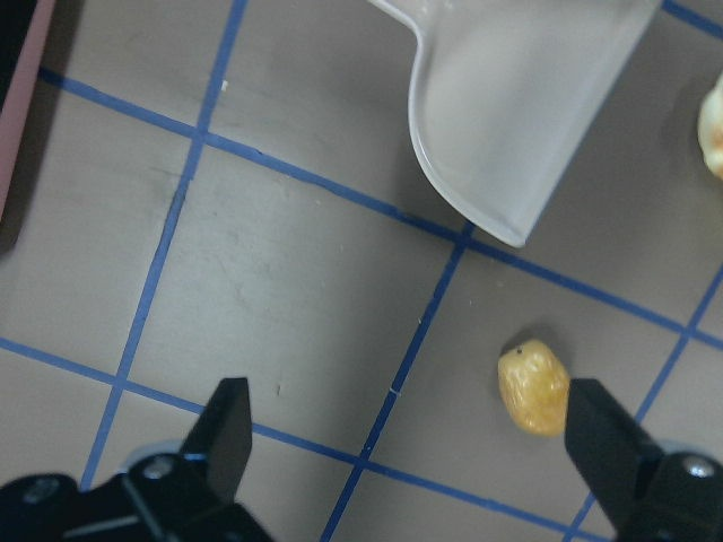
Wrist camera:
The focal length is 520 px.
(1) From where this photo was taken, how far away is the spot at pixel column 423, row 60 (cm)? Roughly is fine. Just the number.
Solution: 41
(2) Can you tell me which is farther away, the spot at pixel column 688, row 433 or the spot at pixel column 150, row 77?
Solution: spot at pixel column 688, row 433
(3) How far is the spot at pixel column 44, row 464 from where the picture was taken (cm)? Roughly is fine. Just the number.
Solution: 47
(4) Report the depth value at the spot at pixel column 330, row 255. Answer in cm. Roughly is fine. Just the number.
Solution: 45
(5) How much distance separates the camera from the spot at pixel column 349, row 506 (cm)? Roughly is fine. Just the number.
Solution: 50
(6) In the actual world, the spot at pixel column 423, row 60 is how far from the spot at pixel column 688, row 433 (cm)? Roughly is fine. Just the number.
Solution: 44
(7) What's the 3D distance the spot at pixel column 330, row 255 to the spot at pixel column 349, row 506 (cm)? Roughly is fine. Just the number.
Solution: 24
